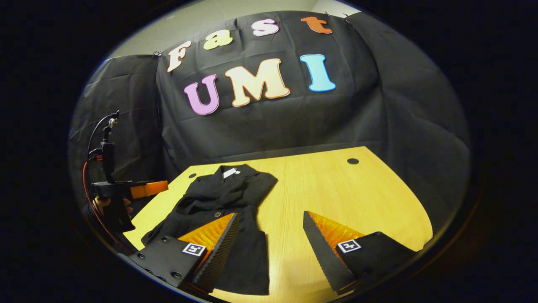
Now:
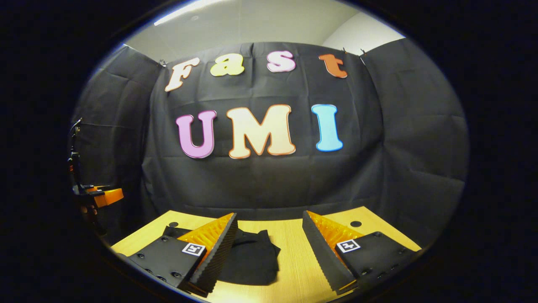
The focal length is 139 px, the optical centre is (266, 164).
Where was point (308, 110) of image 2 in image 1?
[297, 60]
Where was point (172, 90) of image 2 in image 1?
[173, 69]
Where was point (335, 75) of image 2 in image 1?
[319, 32]
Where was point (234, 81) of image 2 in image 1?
[226, 49]
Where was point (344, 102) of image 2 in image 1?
[332, 52]
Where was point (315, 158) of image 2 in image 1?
[310, 97]
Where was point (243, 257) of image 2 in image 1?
[245, 181]
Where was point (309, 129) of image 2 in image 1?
[301, 74]
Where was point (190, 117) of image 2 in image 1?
[195, 84]
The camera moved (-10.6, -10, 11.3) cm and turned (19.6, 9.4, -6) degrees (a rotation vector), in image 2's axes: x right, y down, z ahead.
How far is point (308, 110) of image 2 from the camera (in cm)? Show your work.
In image 1: (297, 60)
Lens distortion: too large to triangulate
Depth by eye: about 68.2 cm
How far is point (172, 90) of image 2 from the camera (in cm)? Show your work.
In image 1: (173, 69)
Lens distortion: too large to triangulate
Depth by eye: about 68.6 cm
